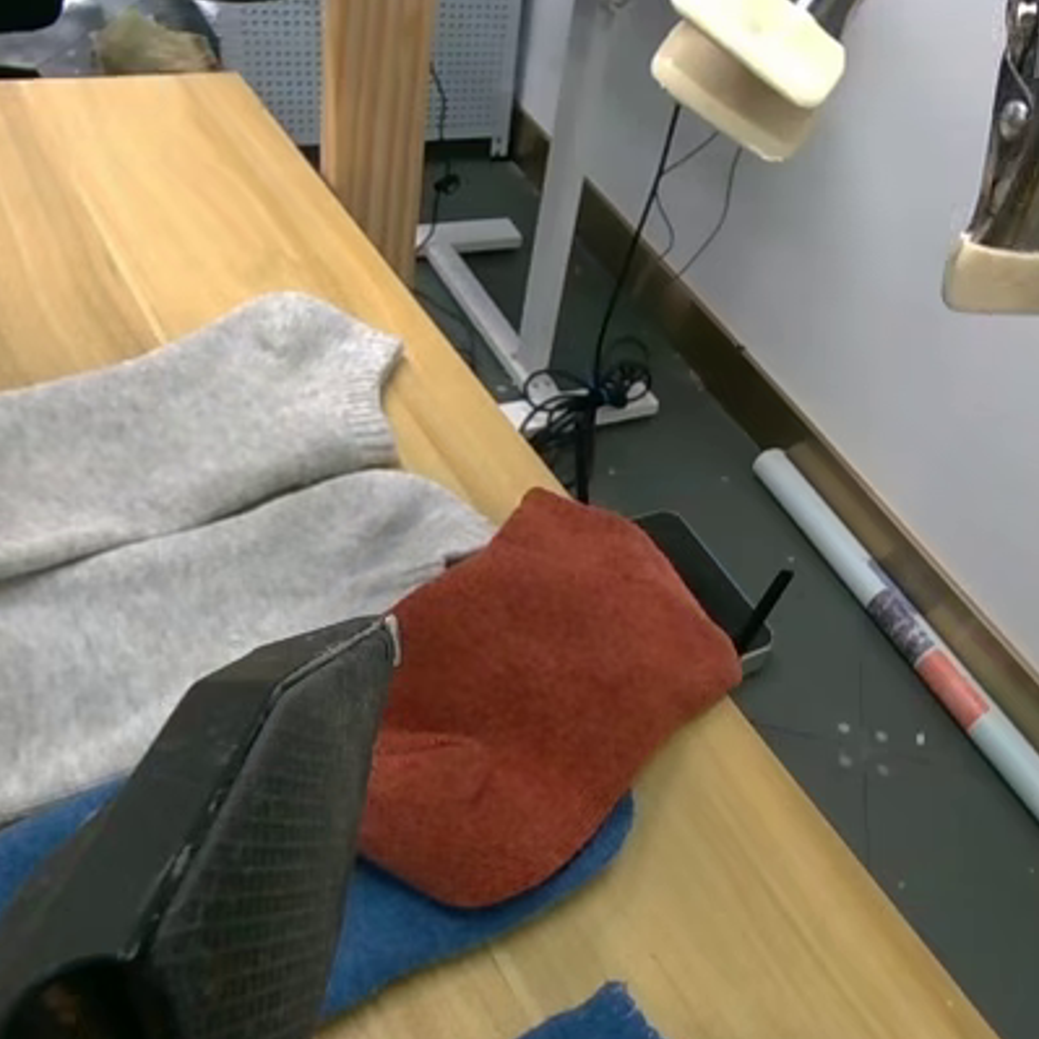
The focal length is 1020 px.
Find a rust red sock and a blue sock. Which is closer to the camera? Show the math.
Rust red sock: pixel (563, 652), depth ≈ 31.6 cm
Blue sock: pixel (394, 933), depth ≈ 24.9 cm
Comparison: 24.9 < 31.6
Closer to the camera: blue sock
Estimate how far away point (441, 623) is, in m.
0.304
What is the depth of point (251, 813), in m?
0.068
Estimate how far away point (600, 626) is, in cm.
32.8
